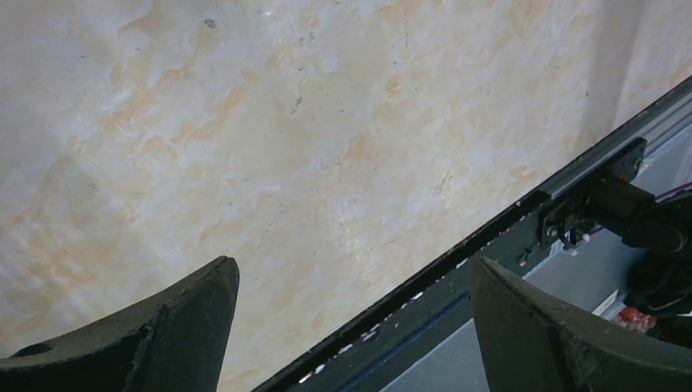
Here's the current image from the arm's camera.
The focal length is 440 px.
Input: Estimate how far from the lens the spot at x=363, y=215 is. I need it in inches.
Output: Roughly 13.9 inches.
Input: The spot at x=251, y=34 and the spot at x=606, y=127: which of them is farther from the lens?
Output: Probably the spot at x=606, y=127.
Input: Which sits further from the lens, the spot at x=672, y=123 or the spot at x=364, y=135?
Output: Looks like the spot at x=672, y=123.
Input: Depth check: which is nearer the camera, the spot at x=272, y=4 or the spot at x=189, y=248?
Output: The spot at x=272, y=4, it seems.
